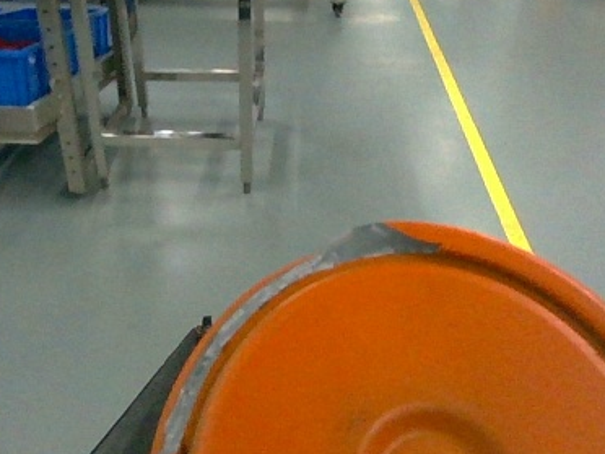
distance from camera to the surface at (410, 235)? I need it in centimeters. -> 7.5
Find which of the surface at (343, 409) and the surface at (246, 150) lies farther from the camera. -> surface at (246, 150)
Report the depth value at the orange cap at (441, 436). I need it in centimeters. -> 7.7
